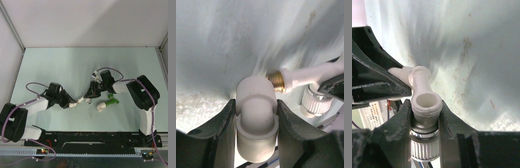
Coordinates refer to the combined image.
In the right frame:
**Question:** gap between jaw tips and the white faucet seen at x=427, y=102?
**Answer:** The gap from the gripper tips to the white faucet seen at x=427, y=102 is around 0.032 m.

